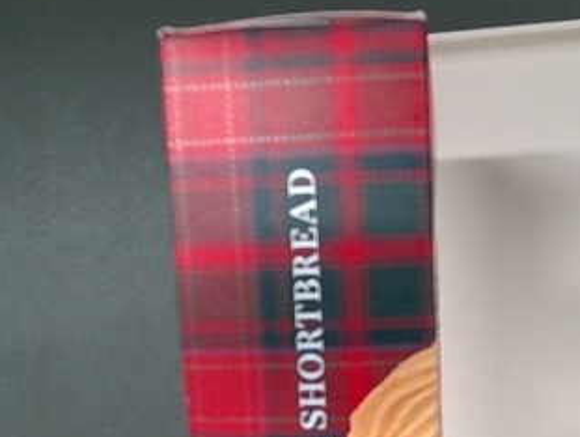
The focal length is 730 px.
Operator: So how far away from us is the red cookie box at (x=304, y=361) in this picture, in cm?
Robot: 11.3 centimeters
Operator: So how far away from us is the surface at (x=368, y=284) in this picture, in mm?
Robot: 110 millimeters
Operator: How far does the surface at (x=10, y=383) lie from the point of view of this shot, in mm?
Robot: 316 millimeters
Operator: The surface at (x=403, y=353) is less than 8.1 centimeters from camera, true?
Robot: No
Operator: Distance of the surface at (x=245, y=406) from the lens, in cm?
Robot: 11.5 centimeters
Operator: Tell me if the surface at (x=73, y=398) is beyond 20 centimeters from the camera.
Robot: Yes
